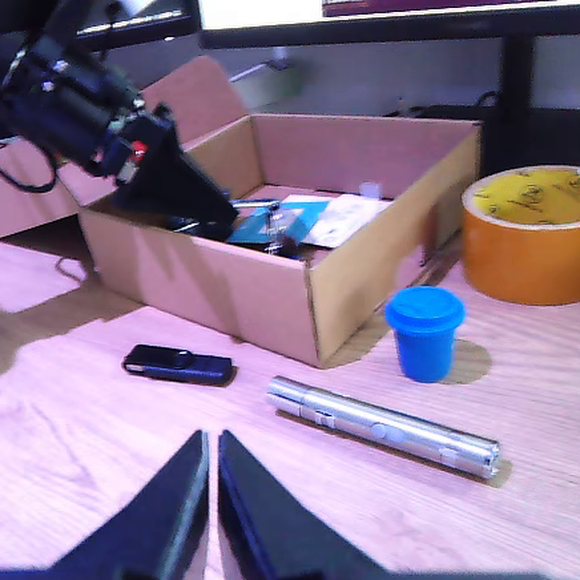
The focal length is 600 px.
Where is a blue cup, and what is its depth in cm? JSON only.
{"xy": [425, 333], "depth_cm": 29.4}
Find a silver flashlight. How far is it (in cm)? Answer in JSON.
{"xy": [383, 425], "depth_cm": 28.1}
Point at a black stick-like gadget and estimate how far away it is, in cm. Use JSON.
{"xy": [178, 363], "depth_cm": 36.0}
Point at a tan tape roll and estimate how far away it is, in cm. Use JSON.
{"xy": [539, 233], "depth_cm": 32.7}
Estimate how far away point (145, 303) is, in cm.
44.6
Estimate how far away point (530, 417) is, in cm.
28.8
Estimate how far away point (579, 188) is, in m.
0.37
